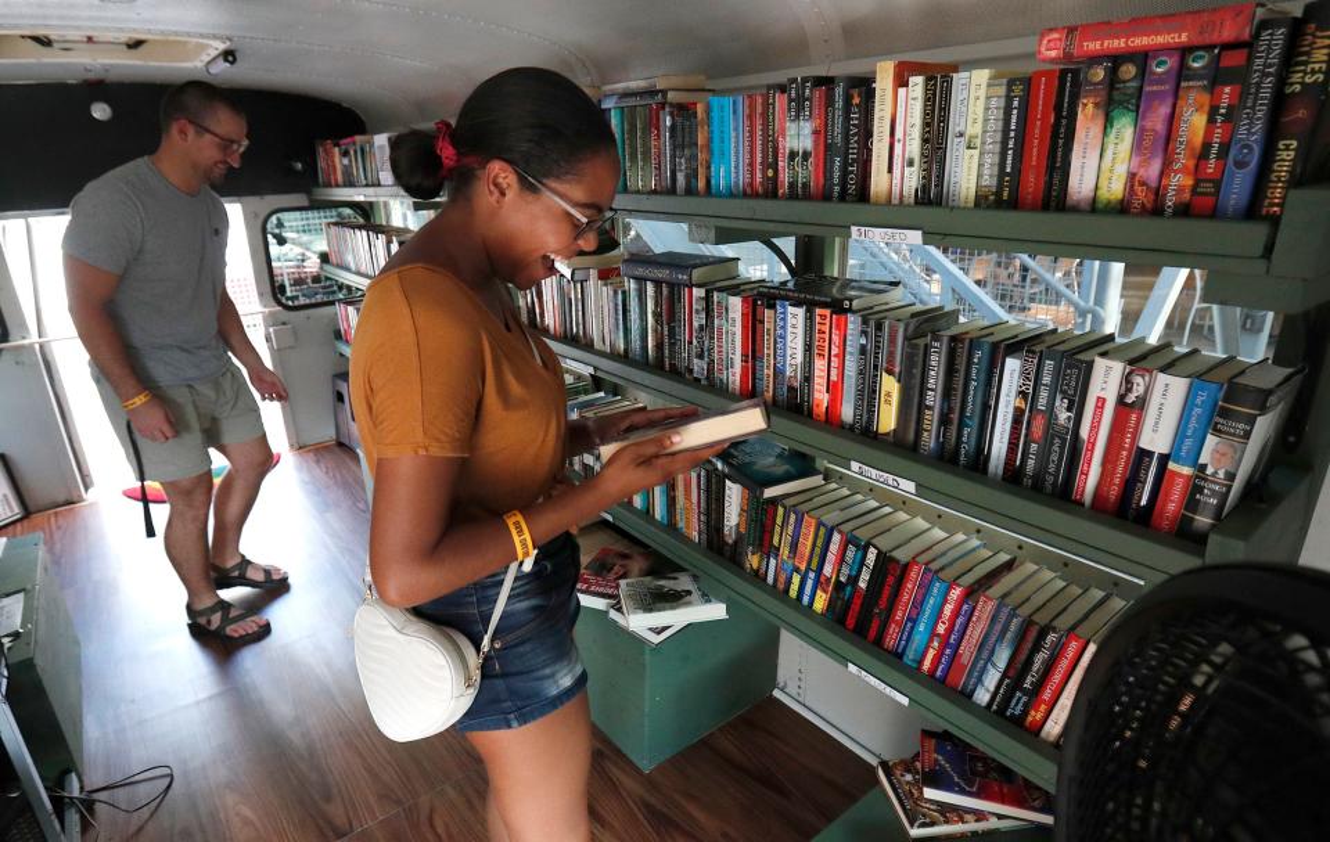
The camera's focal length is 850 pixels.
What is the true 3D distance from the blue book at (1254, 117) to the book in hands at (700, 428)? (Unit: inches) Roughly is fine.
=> about 29 inches
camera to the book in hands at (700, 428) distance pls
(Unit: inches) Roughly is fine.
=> about 48 inches
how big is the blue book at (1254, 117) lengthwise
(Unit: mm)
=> about 223 millimetres
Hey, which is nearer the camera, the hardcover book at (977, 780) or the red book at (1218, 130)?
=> the red book
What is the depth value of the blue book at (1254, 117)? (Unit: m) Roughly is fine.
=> about 0.92 metres
